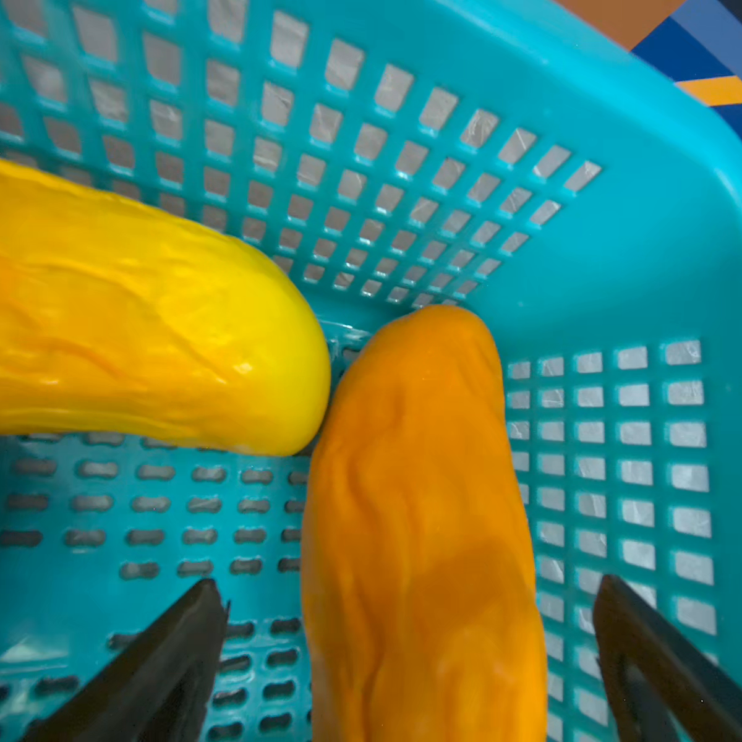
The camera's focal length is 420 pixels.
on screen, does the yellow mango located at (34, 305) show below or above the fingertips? above
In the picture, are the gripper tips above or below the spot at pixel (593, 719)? above
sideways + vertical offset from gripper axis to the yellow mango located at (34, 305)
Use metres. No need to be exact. 0.07 m left, then 0.06 m up
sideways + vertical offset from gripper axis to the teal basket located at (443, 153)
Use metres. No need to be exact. 0.01 m right, then 0.09 m up
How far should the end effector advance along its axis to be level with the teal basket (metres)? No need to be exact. 0.05 m
